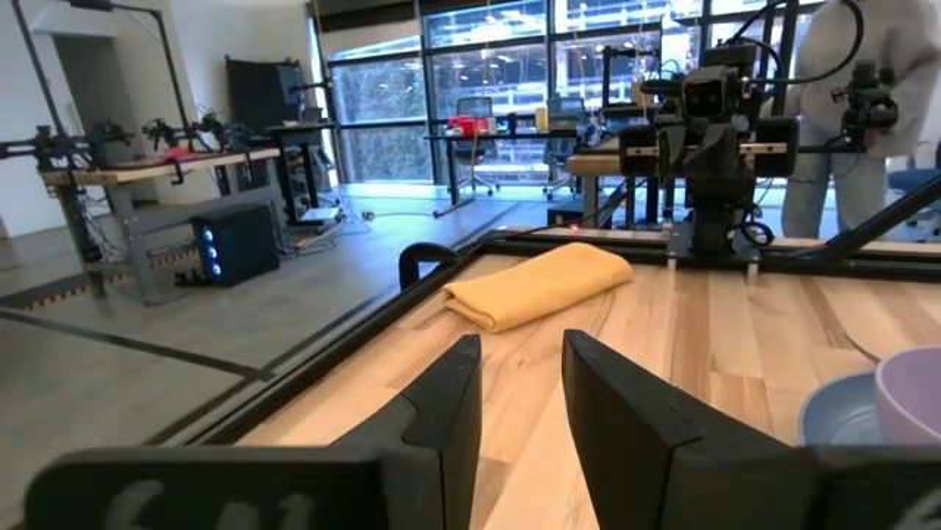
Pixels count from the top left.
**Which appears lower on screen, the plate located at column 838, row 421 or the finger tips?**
In the picture, the plate located at column 838, row 421 appears lower than the finger tips.

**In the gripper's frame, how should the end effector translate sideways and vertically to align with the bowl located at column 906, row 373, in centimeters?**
Aligning the claw with the bowl located at column 906, row 373 in the end effector's frame takes 26.6 centimeters right and 11.0 centimeters down.

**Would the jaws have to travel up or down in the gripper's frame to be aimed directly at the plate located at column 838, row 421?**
For pointing at the plate located at column 838, row 421, the required vertical shift in gripper coordinates is down.

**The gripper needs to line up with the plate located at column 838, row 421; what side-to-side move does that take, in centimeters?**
Roughly 25.4 centimeters right for the plate located at column 838, row 421.

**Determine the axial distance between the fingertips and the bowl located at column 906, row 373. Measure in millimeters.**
167 millimeters from the fingertips.

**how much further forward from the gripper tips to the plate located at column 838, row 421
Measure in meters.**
Something like 0.190 meters.

